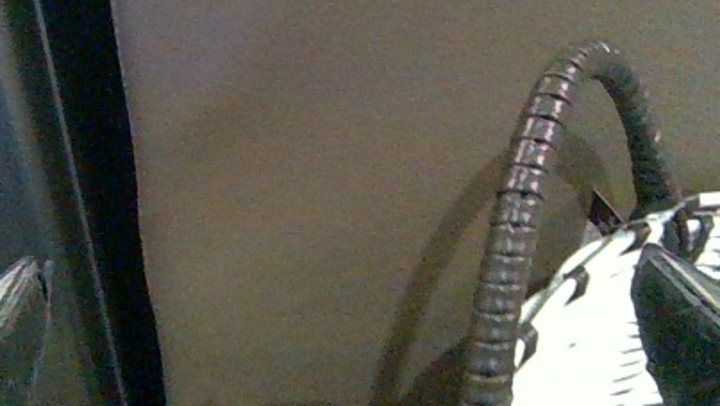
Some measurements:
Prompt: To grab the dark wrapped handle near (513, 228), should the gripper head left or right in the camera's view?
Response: right

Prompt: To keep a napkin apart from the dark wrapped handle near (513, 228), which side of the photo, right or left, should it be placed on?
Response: left

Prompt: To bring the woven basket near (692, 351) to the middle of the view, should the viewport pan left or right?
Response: right

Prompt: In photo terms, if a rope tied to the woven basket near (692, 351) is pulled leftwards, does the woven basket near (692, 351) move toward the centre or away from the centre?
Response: toward the centre

